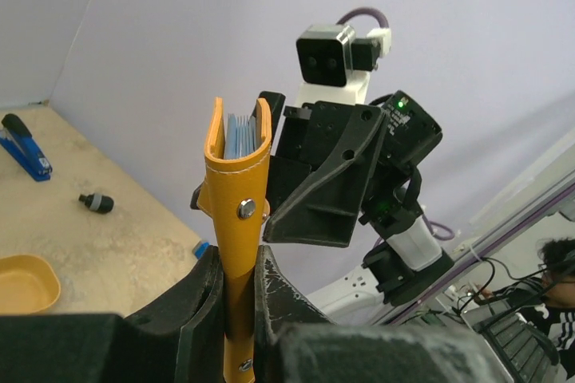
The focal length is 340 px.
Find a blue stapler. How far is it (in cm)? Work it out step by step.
Location: (14, 136)
Endpoints: (1, 122), (50, 173)
Span in pixels = √((50 - 1)² + (173 - 122)²) = 71 px
True span ≈ 14.5 cm
Depth = focal length · true span / span in pixels = 340 · 14.5 / 71 = 69.4 cm
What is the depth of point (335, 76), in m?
0.27
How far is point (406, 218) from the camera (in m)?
0.37
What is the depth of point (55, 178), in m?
0.73
